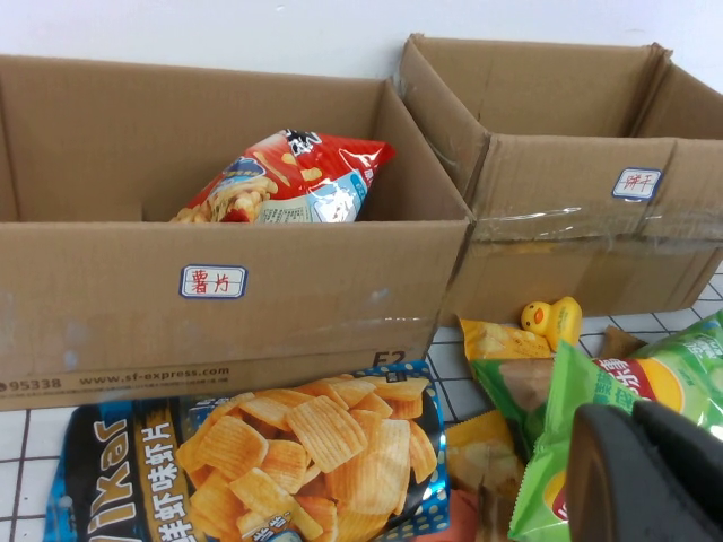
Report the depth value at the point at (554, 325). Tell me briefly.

Roughly 22.5 inches from the viewpoint.

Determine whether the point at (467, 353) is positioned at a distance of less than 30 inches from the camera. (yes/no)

Yes.

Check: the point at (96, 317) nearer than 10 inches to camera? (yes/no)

No.

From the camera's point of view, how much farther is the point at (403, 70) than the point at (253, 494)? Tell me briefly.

9.1 inches, approximately.

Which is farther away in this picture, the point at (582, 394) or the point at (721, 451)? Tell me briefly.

I'd go with the point at (582, 394).

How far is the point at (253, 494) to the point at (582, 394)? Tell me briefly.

Estimated: 7.4 inches.

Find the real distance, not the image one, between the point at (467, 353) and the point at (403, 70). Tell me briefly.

I get 9.9 inches.

